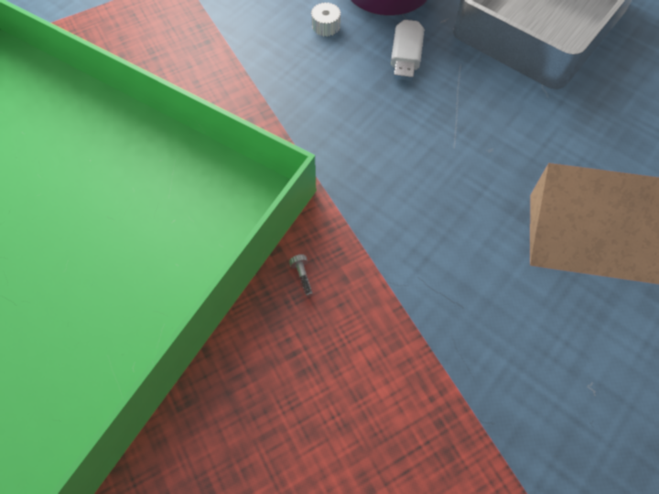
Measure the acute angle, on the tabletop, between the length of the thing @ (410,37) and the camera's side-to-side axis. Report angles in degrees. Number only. 81
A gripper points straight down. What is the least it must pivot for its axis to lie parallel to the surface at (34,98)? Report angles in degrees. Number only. 90
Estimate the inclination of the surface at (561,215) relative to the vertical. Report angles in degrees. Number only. 55
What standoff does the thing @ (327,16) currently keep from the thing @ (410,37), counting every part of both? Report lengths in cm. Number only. 3.8
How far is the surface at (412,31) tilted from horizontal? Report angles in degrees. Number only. 0
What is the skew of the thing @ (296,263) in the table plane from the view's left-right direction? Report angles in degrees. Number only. 72
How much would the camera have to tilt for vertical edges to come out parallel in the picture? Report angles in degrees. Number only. 63
